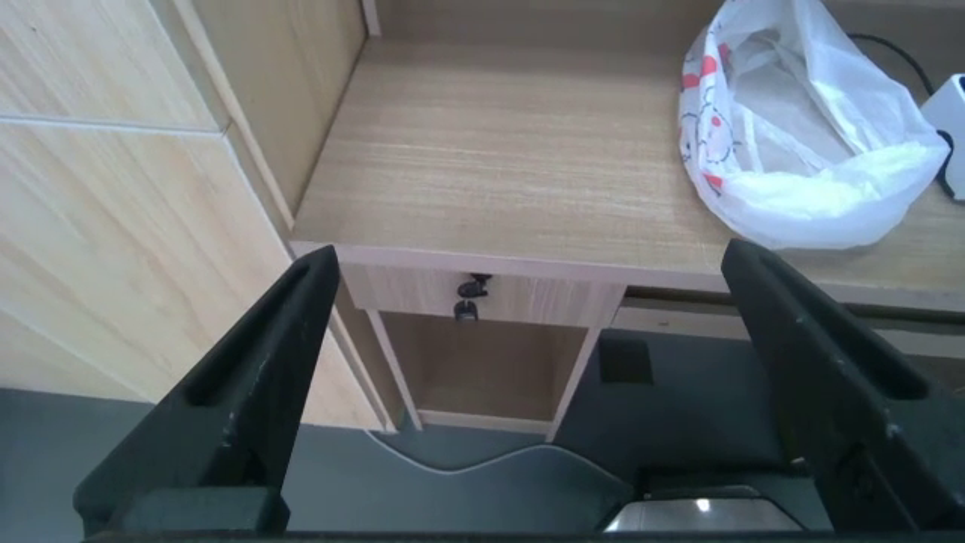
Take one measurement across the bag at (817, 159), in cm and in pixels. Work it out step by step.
Actual size ≈ 25.7 cm
Edges: (698, 37), (888, 231)
Size in pixels = sqrt((888 - 698)^2 + (231 - 37)^2) = 272 px
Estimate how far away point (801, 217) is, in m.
0.403
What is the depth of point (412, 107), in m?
0.543
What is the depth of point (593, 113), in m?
0.543
